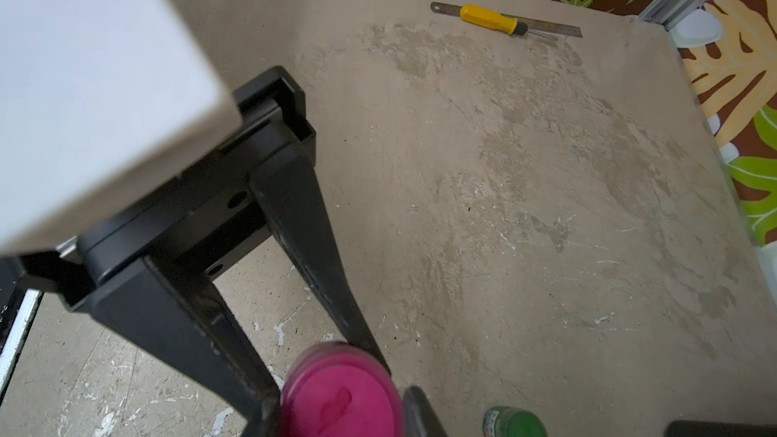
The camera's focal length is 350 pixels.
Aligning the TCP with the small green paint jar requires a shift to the right.
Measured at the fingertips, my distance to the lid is 0.006 metres.
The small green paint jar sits 0.253 metres from the camera.
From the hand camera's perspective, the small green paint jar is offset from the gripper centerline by 0.160 metres down.
